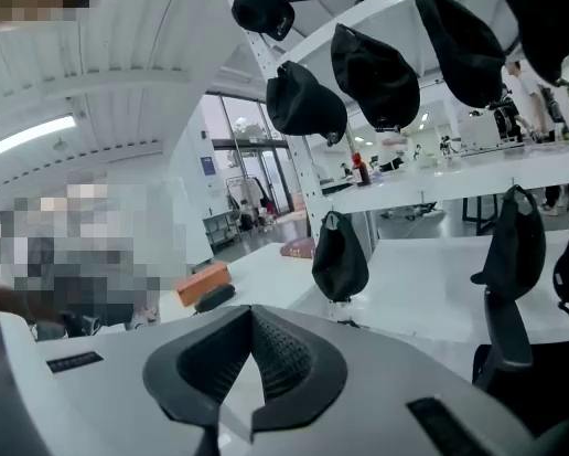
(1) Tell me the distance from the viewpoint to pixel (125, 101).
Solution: 1.24 meters.
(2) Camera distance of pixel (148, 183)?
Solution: 2.31 meters.
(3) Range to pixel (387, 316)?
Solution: 0.45 meters.
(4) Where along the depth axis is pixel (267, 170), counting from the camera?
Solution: 5.30 meters.
